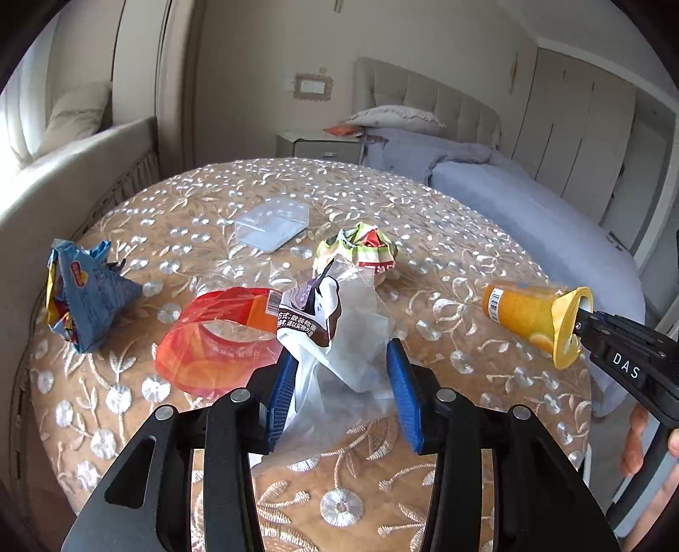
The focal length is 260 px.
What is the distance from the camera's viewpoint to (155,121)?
2.444 feet

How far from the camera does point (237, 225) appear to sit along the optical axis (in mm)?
305

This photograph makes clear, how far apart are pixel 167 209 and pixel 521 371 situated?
495 mm

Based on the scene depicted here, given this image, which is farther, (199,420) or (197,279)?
(197,279)

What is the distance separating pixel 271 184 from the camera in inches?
16.84

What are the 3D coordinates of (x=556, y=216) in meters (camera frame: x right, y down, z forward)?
(1.044, -0.328, 0.915)

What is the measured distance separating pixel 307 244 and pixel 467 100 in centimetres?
259.1

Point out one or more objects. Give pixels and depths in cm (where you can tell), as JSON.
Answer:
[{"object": "crumpled green-red wrapper", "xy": [360, 250], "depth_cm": 20.3}, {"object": "blue snack bag", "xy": [85, 297]}, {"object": "clear plastic tray", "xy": [272, 223]}, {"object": "crumpled clear-and-white plastic wrapper", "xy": [340, 334]}, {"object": "round table", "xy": [445, 238], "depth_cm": 37.0}, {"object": "orange-red transparent wrapper", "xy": [211, 334]}]

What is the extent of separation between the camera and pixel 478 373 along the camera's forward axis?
192mm

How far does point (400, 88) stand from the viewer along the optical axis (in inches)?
59.56

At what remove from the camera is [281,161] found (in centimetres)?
55.2

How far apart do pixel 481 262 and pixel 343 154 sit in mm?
1402

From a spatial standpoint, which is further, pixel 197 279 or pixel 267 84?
pixel 267 84

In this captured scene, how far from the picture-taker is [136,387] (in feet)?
0.440

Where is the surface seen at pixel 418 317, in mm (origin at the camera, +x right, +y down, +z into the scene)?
(72, 31, 235)

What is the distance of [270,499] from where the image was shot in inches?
4.15

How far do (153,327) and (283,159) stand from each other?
509 millimetres

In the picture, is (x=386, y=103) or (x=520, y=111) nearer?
(x=386, y=103)
